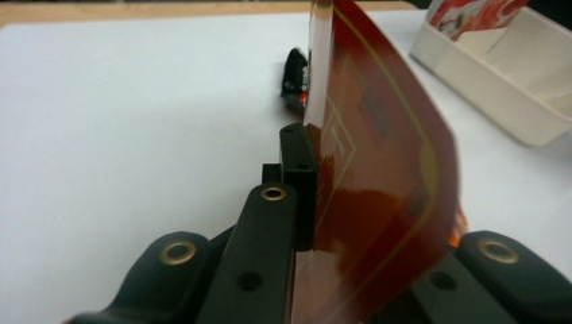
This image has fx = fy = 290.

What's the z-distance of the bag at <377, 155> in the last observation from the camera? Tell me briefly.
Roughly 2.4 inches.
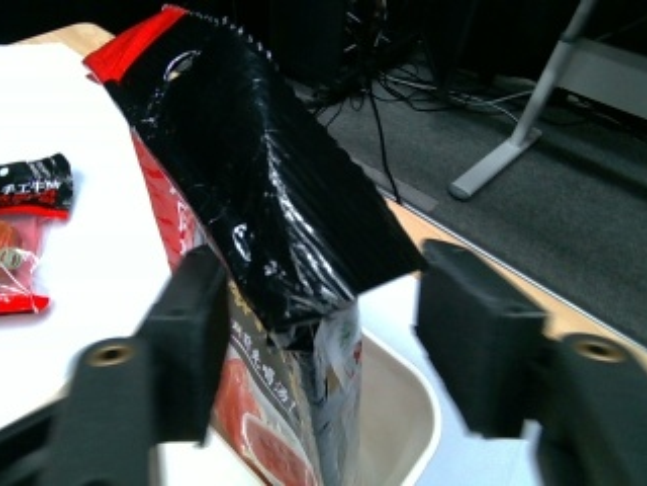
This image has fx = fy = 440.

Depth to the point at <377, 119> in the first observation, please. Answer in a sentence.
It's 2.4 inches away.
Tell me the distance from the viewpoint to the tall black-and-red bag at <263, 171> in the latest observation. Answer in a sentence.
The camera is 2.7 inches from the tall black-and-red bag at <263, 171> in the latest observation.
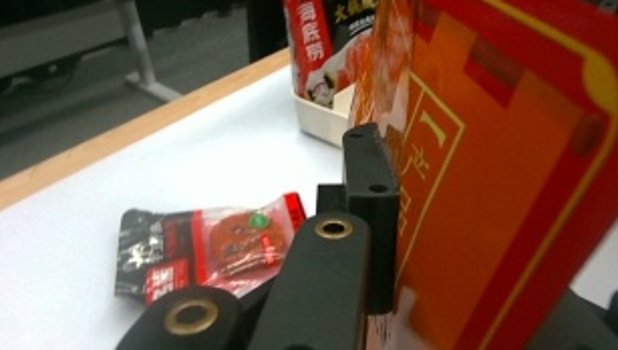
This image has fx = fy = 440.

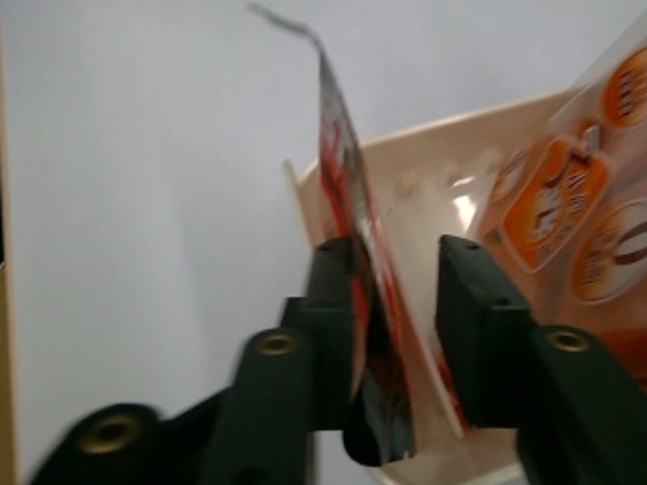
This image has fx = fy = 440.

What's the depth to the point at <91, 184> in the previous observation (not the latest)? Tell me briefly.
About 18.0 inches.
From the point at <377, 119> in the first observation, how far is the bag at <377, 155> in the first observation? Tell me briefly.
About 0.3 inches apart.
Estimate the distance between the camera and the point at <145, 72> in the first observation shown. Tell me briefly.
10.7 inches from the camera.
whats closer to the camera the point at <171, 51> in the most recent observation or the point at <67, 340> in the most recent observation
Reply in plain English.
The point at <67, 340> in the most recent observation, by the look of it.
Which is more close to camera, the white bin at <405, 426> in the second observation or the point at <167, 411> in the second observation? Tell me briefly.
Looks like the point at <167, 411> in the second observation.
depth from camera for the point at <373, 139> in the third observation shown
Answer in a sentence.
That's 4.8 inches.
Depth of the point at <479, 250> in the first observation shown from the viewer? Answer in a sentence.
It's 2.4 inches away.
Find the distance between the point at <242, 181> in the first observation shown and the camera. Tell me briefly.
8.7 inches, roughly.
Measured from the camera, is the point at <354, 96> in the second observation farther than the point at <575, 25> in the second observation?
yes
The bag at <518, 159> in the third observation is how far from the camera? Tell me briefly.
Depth: 2.0 inches.
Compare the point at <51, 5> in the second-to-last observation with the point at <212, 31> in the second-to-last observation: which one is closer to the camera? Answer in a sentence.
The point at <51, 5> in the second-to-last observation is nearer.
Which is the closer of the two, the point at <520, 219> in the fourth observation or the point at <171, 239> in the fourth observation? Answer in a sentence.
That's the point at <520, 219> in the fourth observation.
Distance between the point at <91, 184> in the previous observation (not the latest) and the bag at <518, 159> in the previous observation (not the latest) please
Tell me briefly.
approx 18.6 inches
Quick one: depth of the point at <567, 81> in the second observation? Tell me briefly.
Maybe 55.2 inches.
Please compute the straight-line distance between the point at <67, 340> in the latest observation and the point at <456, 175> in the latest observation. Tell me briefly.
About 9.0 inches apart.
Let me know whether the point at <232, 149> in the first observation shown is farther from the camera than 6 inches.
yes
